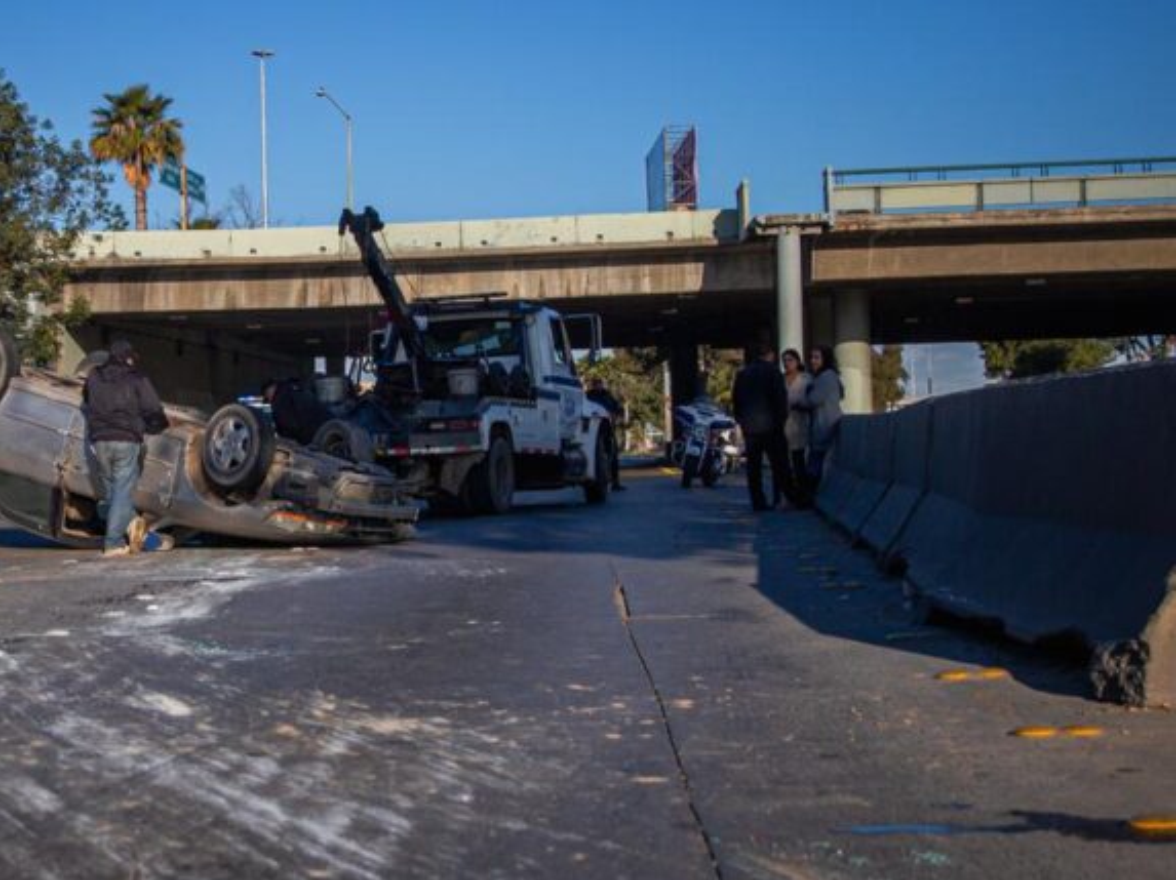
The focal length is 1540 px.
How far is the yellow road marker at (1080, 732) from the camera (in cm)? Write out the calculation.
Edge pixels: (1061, 732), (1105, 732)
Physical size across the view: about 14.9 cm
Size in the image = 1105 - 1061 = 44 px
Distance from the camera = focal length * physical size / size in the image = 1540 * 14.9 / 44 = 521.5 cm
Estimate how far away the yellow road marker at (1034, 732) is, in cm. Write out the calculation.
Edge pixels: (1010, 732), (1058, 732)
Physical size across the view: about 16.3 cm
Size in the image = 1058 - 1010 = 48 px
Distance from the camera = focal length * physical size / size in the image = 1540 * 16.3 / 48 = 523.0 cm
